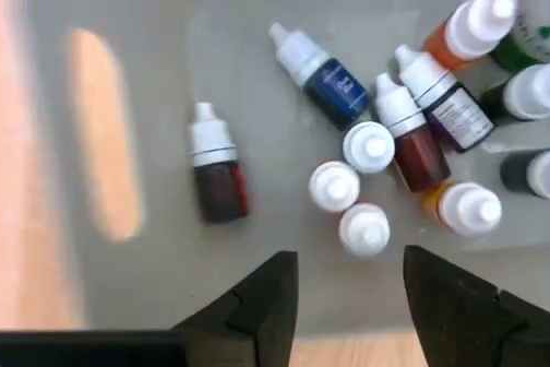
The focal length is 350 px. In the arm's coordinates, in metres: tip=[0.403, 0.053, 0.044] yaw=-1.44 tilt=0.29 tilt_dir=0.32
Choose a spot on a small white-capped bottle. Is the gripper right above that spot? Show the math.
Small white-capped bottle: at (363, 227)
Spot straight below the gripper: (352, 252)
Offset right in the image: about 0.004 m
Offset up in the image: about 0.009 m
Image right, in the arm's axes = (cos(yaw), sin(yaw)) = (cos(-1.44), sin(-1.44)) = (0.130, -0.991)
Image up, in the arm's axes = (-sin(yaw), cos(yaw)) = (0.991, 0.130)
Move = offset right * image right + offset up * image up = 0.004 * (0.130, -0.991) + 0.009 * (0.991, 0.130) = (0.009, -0.003) m
Target = tip + move = (0.403, 0.053) + (0.009, -0.003) = (0.412, 0.050) m
Length of the move = sqrt(0.009^2 + (-0.003)^2) = 0.009 m
Lined up (within 0.02 m)? 0.009 < 0.02, so yes
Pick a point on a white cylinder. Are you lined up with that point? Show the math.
White cylinder: at (368, 141)
Spot straight below the gripper: (352, 252)
Offset right in the image: about 0.006 m
Offset up in the image: about 0.037 m
Image right, in the arm's axes = (cos(yaw), sin(yaw)) = (cos(-1.44), sin(-1.44)) = (0.130, -0.991)
Image up, in the arm's axes = (-sin(yaw), cos(yaw)) = (0.991, 0.130)
Move = offset right * image right + offset up * image up = 0.006 * (0.130, -0.991) + 0.037 * (0.991, 0.130) = (0.037, -0.001) m
Target = tip + move = (0.403, 0.053) + (0.037, -0.001) = (0.440, 0.052) m
Length of the move = sqrt(0.037^2 + (-0.001)^2) = 0.037 m
Lined up (within 0.02 m)? 0.037 >= 0.02, so no
